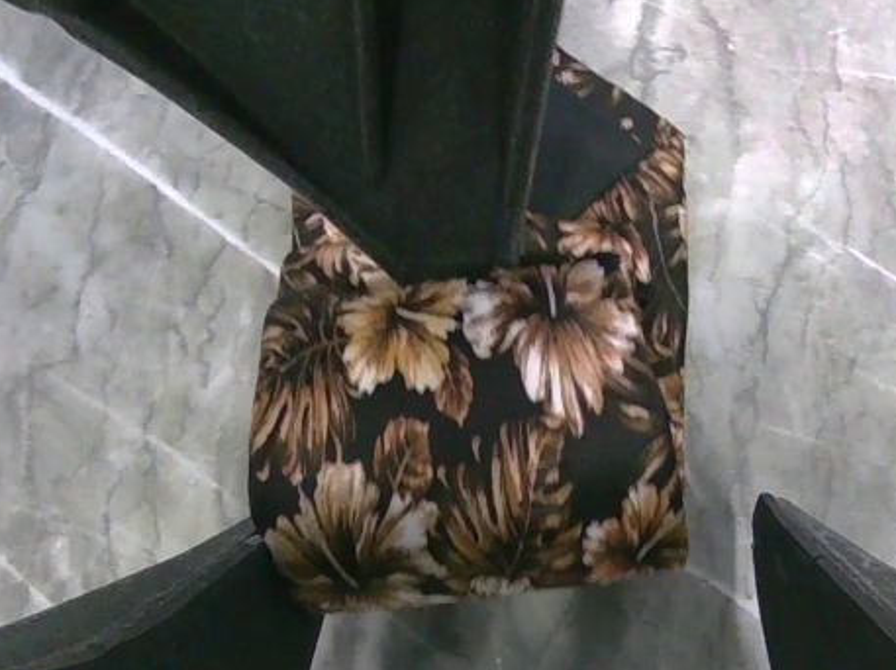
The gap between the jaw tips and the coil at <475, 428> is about 41mm.
